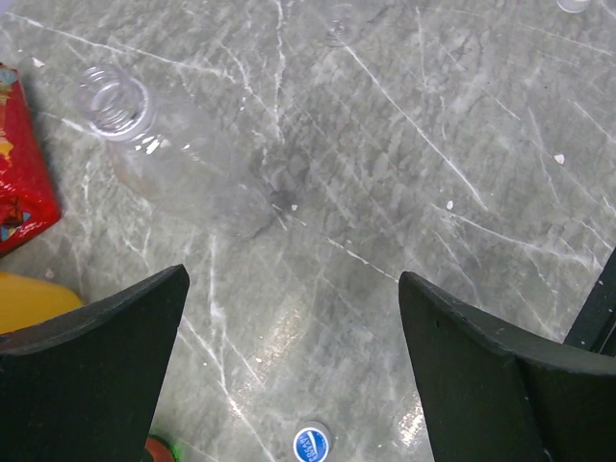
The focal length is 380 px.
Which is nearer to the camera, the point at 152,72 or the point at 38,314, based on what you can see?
the point at 38,314

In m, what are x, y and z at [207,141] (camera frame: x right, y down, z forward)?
(-0.057, -0.052, 0.215)

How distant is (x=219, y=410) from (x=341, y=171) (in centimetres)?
24.3

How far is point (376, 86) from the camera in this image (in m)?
0.374

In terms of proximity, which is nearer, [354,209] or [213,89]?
[354,209]

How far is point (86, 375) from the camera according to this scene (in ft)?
0.269

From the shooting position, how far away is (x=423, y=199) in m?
0.344

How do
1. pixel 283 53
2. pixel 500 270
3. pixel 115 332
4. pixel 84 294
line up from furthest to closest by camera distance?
pixel 283 53 → pixel 84 294 → pixel 500 270 → pixel 115 332

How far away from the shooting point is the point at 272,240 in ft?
1.165

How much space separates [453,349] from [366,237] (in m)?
0.248

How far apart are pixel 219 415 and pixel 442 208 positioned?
27.0 cm

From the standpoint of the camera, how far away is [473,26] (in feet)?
1.226

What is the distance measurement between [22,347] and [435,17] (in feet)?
1.428

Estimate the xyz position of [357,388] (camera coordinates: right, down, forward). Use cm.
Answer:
(4.3, 13.2, 31.9)

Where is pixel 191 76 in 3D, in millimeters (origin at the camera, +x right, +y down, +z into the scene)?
(-125, -170, 405)

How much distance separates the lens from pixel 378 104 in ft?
1.212

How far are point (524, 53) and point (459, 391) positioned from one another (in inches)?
15.03

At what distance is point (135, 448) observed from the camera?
0.357ft

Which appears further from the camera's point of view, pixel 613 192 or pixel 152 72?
pixel 152 72

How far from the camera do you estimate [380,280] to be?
0.335 metres

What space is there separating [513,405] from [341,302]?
0.874 ft

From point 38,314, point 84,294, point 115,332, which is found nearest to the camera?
point 115,332

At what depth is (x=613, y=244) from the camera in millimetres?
316
